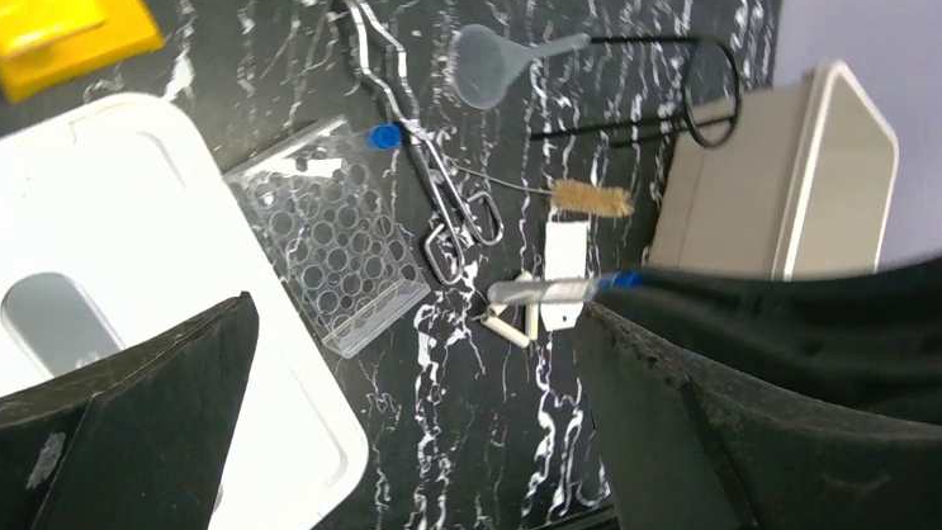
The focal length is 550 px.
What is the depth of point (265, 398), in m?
0.34
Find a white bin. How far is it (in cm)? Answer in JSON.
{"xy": [780, 175], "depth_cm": 47.4}
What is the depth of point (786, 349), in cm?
19.0
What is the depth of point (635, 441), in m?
0.11
